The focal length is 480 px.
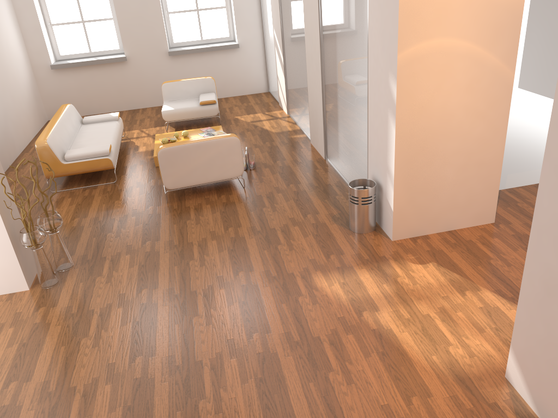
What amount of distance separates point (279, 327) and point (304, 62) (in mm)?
4173

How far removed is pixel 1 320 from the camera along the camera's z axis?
374cm

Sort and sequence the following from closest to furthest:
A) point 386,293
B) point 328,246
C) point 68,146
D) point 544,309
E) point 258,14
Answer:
point 544,309 → point 386,293 → point 328,246 → point 68,146 → point 258,14

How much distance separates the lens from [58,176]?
592cm

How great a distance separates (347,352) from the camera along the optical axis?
3143 millimetres

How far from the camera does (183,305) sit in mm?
3727

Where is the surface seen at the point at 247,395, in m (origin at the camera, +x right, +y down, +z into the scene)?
(-0.19, 1.12, 2.89)

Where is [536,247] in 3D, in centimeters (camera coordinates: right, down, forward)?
(127, 19, 239)

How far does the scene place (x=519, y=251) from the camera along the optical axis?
401cm

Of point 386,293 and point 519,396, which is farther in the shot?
point 386,293

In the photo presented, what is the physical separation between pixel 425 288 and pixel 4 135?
6280 millimetres

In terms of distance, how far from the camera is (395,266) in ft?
13.0

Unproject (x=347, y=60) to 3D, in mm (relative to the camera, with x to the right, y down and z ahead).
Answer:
(679, -1468, 4760)

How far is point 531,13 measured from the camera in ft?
26.1

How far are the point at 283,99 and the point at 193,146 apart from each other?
3538 millimetres

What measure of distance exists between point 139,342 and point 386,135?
8.30 ft

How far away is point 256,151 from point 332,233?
8.30ft

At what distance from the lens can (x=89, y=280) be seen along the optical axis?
13.6ft

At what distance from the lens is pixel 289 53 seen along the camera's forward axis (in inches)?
290

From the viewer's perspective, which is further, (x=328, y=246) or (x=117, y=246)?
(x=117, y=246)

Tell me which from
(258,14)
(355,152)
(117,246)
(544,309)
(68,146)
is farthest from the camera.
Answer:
(258,14)

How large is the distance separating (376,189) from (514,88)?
903cm

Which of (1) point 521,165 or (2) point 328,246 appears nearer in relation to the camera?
(2) point 328,246
